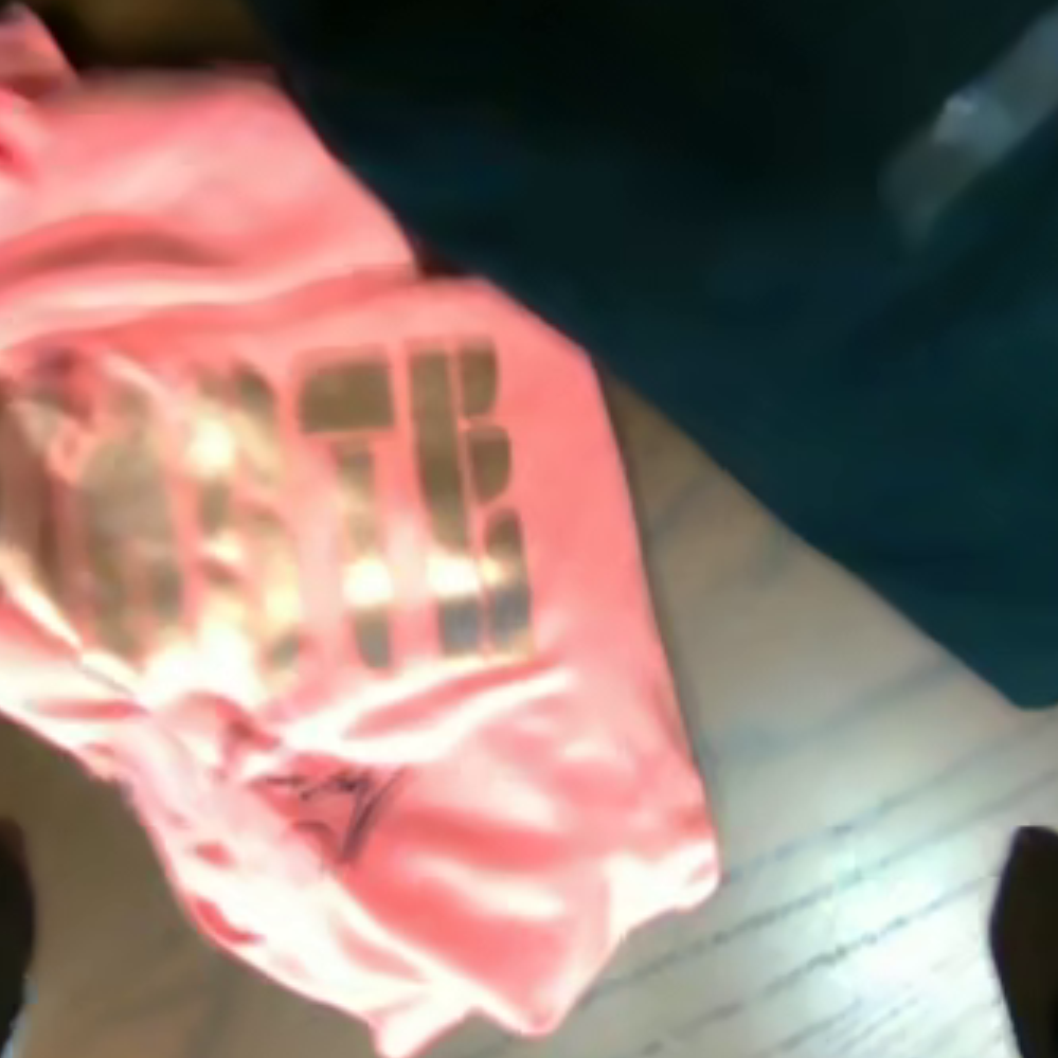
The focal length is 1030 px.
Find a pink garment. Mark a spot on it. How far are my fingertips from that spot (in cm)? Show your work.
Where the fingertips would meet: at (509, 908), depth ≈ 9.5 cm
Pink garment: at (192, 465), depth ≈ 19.5 cm
Ahead = object depth − fingertip depth = 19.5 − 9.5 = 10.0 cm
Right of the fingertips ≈ -6.0 cm
Down from the fingertips ≈ -4.7 cm
Total distance = √(ahead² + right² + down²) = √(10.0² + (-6.0)² + (-4.7)²) = 12.6 cm
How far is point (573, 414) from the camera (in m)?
0.206
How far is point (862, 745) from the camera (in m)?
0.229
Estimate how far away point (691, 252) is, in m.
0.183
